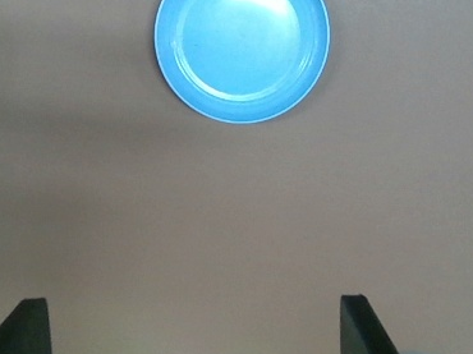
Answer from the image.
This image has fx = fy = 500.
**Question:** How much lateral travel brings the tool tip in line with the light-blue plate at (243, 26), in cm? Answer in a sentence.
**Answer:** Centering the tool tip on the light-blue plate at (243, 26) calls for a sideways translation of 3.3 cm to the right.

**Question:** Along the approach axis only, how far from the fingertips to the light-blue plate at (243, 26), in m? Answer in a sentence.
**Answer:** Moving straight along its axis, the tool tip reaches the level of the light-blue plate at (243, 26) after 0.422 m.

